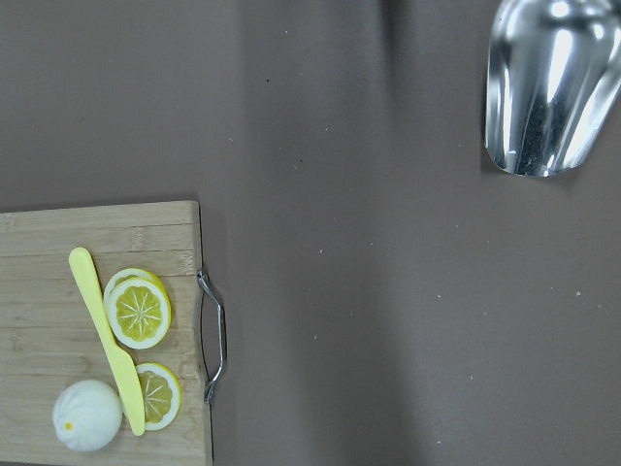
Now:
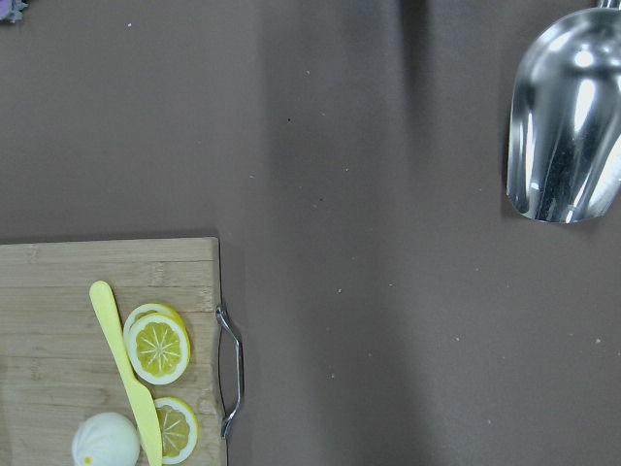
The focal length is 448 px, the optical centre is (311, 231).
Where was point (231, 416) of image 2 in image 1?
[214, 379]
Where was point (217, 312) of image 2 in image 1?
[198, 276]
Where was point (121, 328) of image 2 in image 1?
[101, 295]
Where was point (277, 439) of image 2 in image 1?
[260, 402]
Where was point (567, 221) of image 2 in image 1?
[545, 175]
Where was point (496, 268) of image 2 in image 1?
[476, 224]
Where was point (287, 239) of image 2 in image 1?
[268, 201]
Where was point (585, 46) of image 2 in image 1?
out of view
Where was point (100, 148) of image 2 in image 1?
[77, 114]
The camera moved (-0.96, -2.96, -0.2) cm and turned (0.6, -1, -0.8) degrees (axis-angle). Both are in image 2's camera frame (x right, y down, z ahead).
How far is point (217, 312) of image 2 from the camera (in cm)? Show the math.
In image 1: (198, 276)
Lens distortion: small
With the camera's turn undone = (198, 276) rotated by (-0.6, 1, 0.8) degrees = (206, 279)
Disparity in y = 279 - 312 = -33 px
Pixels from centre = 279 - 231 = 48 px
Depth = (focal length · move down - pixels from centre · move ahead) / disparity = (448 · (-2.96) - 48 · (-0.2)) / (-33) = (-1326.08 - (-9.6)) / (-33) = -1316.48 / (-33) = 39.9 cm
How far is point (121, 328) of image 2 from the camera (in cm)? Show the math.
In image 1: (101, 295)
Lens distortion: small
With the camera's turn undone = (101, 295) rotated by (-0.6, 1, 0.8) degrees = (109, 296)
Disparity in y = 296 - 328 = -32 px
Pixels from centre = 296 - 231 = 65 px
Depth = (focal length · move down - pixels from centre · move ahead) / disparity = (448 · (-2.96) - 65 · (-0.2)) / (-32) = (-1326.08 - (-13)) / (-32) = -1313.08 / (-32) = 41.0 cm
